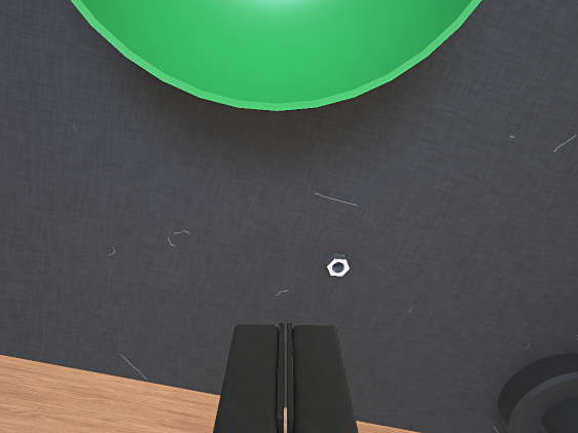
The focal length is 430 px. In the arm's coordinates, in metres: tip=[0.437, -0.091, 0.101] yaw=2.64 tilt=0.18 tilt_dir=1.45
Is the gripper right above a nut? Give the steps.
Nut: at (337, 269)
Spot straight below the gripper: (268, 162)
Gap right in the image ≈ 0.045 m
Gap up in the image ≈ -0.076 m
Image right, in the arm's axes = (cos(yaw), sin(yaw)) = (cos(2.64), sin(2.64)) = (-0.877, 0.481)
Image up, in the arm's axes = (-sin(yaw), cos(yaw)) = (-0.481, -0.877)
Move = gap right × image right + gap up × image up = 0.045 × (-0.877, 0.481) + (-0.076) × (-0.481, -0.877) = (-0.003, 0.088) m
Target = tip + move = (0.437, -0.091) + (-0.003, 0.088) = (0.434, -0.003) m
Length of the move = √((-0.003)² + 0.088²) = 0.088 m
Lined up (within 0.02 m)? 0.088 ≥ 0.02, so no
